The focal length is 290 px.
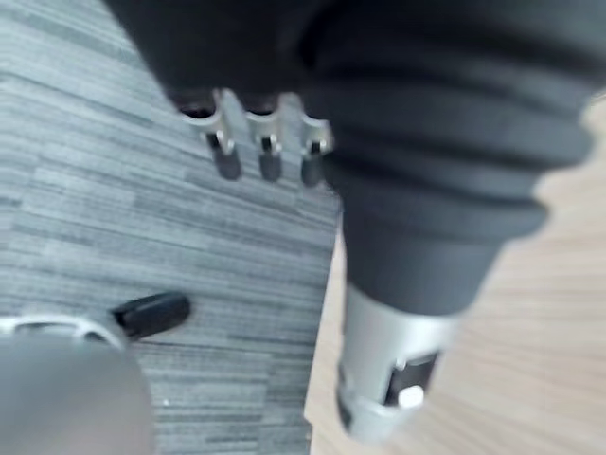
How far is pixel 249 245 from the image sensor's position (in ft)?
1.970

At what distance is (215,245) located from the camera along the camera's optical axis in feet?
1.879

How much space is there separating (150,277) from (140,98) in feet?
1.140

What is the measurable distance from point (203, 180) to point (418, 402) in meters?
0.590

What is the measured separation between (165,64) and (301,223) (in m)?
0.597

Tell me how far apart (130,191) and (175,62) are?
55.4 centimetres

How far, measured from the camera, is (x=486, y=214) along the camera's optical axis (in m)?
0.044

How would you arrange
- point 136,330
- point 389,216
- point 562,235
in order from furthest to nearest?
point 136,330
point 562,235
point 389,216

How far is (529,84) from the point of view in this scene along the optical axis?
0.120 feet

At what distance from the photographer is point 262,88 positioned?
6.2 cm

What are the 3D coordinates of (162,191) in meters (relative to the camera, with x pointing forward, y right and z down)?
(0.548, -0.282, -0.080)

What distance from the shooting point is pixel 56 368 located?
140 mm

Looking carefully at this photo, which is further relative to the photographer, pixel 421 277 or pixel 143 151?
pixel 143 151

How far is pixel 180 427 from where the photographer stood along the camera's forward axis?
49.6cm

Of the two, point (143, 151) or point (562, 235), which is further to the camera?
point (143, 151)

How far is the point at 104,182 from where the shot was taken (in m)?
0.511

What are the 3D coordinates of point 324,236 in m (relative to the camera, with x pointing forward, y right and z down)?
(0.679, 0.034, 0.006)

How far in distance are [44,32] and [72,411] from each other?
690 mm

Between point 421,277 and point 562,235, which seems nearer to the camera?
point 421,277

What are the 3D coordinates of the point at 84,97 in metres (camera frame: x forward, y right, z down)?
(0.520, -0.409, -0.247)

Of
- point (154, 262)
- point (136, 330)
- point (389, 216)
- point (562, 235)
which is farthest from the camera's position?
point (154, 262)

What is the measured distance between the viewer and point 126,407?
0.541 ft

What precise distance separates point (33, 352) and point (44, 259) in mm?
427
